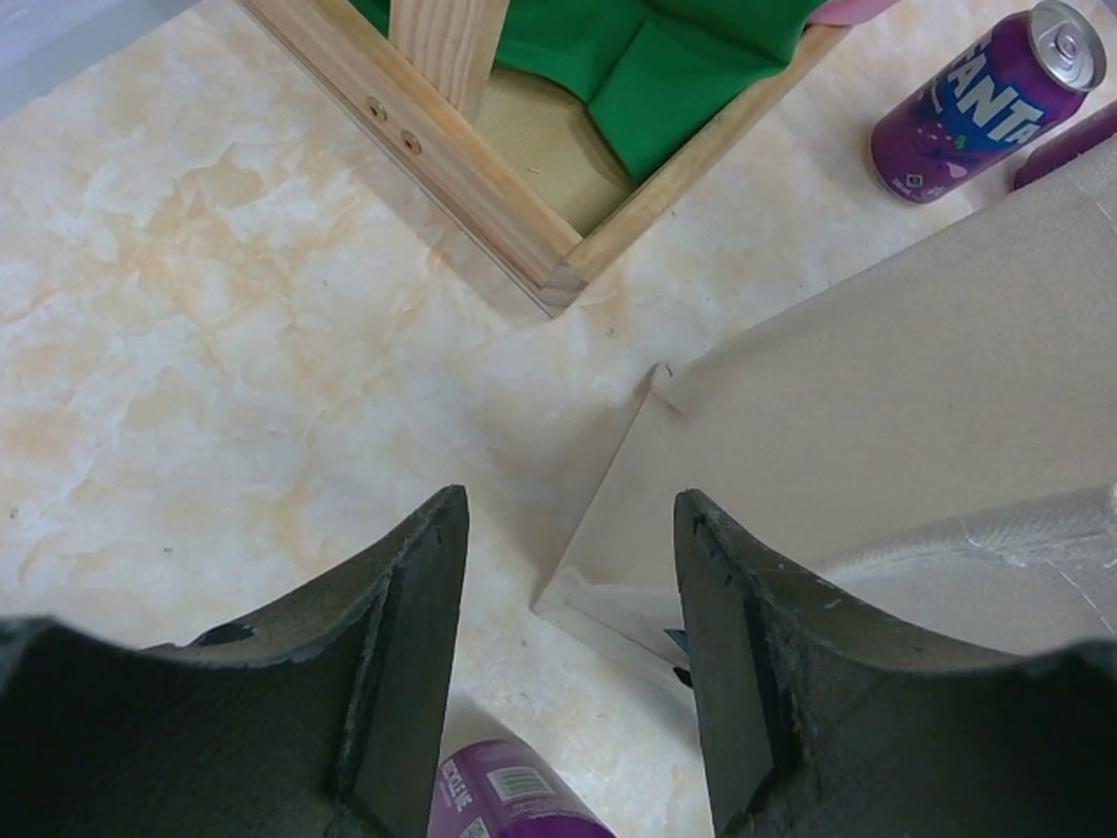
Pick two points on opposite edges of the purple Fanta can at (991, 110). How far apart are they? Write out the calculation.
Real size ≈ 6.1 cm
Edge pixels: (952, 63), (1021, 146)
Size in pixels = √((1021 - 952)² + (146 - 63)²) = 108 px
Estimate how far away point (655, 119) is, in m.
0.364
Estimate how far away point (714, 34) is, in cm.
35.6
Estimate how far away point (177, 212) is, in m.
0.313
